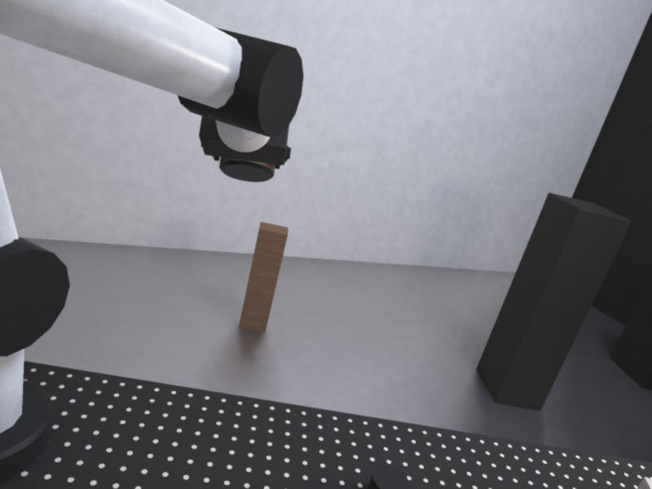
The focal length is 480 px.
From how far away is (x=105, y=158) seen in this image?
2.45 metres

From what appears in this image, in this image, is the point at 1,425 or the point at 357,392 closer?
the point at 1,425

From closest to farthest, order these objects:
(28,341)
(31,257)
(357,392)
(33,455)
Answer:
1. (31,257)
2. (28,341)
3. (33,455)
4. (357,392)

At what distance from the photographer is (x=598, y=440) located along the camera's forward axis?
6.616ft

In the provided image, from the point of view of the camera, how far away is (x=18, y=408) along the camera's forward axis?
1.476 feet

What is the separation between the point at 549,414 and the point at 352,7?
2.25 metres

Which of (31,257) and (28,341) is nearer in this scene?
(31,257)

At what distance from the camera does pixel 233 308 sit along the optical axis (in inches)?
90.57

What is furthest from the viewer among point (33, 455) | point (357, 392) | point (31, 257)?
point (357, 392)

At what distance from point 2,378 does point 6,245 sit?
12.5 centimetres

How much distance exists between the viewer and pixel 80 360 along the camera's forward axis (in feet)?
5.58

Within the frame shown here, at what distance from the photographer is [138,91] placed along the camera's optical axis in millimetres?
2383

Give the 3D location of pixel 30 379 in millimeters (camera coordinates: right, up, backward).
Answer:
(-339, -155, -552)

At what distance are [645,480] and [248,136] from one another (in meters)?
0.66

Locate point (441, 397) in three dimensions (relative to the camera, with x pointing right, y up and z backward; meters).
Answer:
(0.486, -0.644, -2.031)

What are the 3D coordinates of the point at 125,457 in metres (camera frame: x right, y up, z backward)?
(-0.201, -0.215, -0.485)

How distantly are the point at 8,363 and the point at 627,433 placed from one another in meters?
2.45

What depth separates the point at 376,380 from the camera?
6.672 ft

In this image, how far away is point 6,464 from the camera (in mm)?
422

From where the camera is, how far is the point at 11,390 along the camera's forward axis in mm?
429

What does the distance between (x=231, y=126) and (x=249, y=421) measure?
0.35 metres

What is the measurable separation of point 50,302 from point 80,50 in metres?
0.21

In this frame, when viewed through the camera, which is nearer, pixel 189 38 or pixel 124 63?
pixel 124 63
